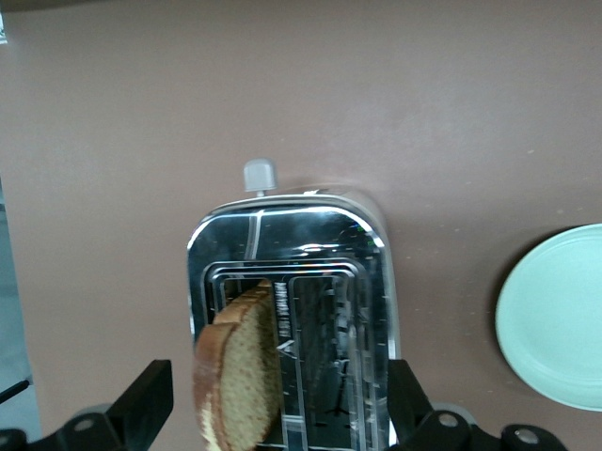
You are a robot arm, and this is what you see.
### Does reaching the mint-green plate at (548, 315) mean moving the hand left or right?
right

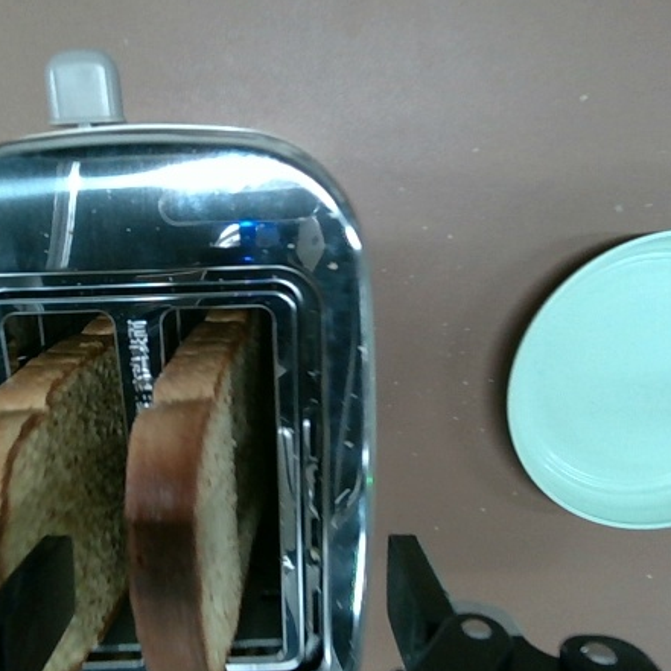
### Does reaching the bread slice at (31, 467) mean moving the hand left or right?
left

